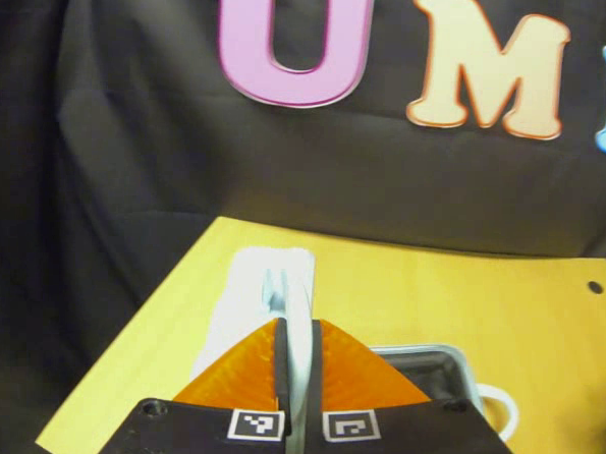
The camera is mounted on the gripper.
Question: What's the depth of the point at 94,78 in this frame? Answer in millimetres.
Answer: Approximately 571 mm.

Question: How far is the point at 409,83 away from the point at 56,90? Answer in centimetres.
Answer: Straight line: 79 cm.

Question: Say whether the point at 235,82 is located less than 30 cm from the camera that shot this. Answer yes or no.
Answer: No

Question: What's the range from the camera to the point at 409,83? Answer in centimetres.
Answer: Around 48 cm.

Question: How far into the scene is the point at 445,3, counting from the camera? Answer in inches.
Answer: 15 in or so.

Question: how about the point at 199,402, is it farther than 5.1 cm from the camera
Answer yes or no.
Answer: Yes

